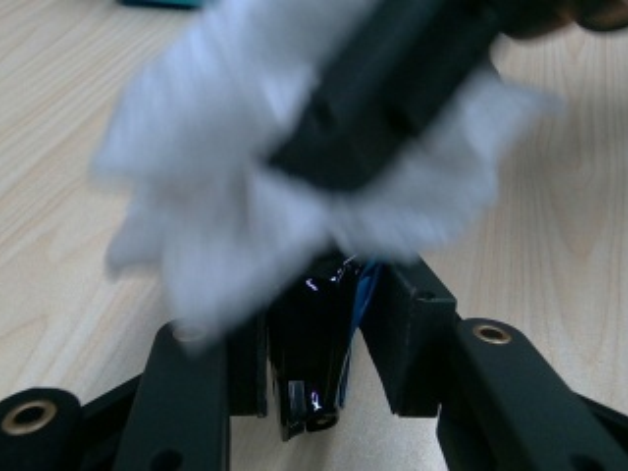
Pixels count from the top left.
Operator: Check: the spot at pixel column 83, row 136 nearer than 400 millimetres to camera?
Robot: Yes
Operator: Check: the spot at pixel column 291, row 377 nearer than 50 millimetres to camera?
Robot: No
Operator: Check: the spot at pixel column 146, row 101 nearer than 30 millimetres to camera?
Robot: No
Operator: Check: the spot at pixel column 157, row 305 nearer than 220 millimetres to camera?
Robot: Yes
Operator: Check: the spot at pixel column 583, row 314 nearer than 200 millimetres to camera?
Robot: Yes
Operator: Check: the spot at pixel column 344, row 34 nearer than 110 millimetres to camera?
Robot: Yes
